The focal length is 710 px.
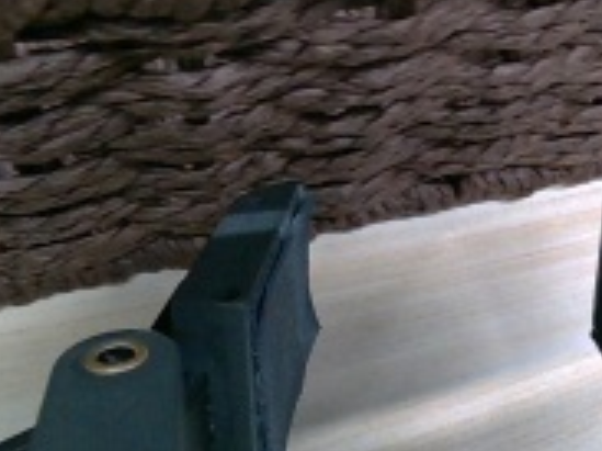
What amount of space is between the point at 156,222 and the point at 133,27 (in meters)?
0.042

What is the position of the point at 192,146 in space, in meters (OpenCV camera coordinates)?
(-0.014, -0.011, 0.100)

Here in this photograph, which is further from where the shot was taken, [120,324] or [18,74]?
[120,324]

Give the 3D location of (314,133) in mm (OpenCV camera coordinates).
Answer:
(2, -13, 105)

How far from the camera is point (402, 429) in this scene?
4.56 inches

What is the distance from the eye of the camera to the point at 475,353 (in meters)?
0.123

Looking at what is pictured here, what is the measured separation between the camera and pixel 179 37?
8.1 centimetres

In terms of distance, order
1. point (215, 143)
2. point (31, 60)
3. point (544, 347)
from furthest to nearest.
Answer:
1. point (544, 347)
2. point (215, 143)
3. point (31, 60)

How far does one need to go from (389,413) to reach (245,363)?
0.155ft

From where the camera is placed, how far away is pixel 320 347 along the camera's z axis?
12.0 centimetres

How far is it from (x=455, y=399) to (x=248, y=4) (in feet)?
0.243

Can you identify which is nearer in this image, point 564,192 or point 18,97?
point 18,97

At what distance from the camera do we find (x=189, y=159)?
103 mm

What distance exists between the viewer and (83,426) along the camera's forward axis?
0.217 feet

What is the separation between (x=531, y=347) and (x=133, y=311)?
0.227 feet

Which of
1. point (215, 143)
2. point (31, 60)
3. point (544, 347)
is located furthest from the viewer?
point (544, 347)

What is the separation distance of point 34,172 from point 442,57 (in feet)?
0.184

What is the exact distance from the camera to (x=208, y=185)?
106mm

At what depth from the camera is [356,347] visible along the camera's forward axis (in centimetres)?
12.1

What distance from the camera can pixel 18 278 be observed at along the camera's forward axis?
0.117 metres

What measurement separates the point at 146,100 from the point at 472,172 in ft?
0.203

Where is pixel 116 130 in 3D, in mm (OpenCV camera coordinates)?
(-23, -12, 93)
